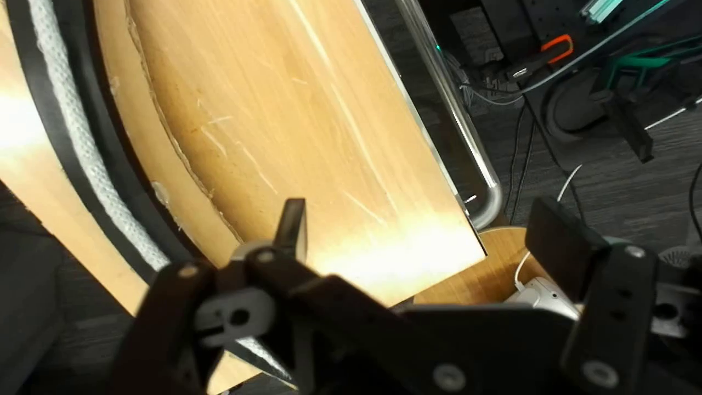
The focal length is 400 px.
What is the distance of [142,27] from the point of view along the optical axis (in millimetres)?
441

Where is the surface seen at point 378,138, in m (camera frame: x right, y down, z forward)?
(0.030, -0.071, 0.472)

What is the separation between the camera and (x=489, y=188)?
0.528m

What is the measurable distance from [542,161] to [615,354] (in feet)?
4.347

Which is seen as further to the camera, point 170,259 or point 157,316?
point 170,259

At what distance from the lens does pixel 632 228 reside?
52.69 inches

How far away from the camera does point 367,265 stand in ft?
1.729

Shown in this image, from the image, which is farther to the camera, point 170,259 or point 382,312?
point 170,259

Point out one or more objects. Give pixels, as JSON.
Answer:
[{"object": "rope", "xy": [83, 131]}]

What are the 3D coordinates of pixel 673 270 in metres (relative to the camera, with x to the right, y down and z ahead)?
(0.093, 0.021, 0.117)

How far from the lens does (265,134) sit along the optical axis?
1.540 feet

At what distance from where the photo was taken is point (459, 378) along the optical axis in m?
0.067

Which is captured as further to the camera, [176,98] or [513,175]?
[513,175]

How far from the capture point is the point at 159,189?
446mm

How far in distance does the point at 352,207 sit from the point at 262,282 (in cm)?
39.3

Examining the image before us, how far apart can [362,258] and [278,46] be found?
27.5cm

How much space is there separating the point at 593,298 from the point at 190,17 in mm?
473

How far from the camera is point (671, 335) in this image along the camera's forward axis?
0.380 feet
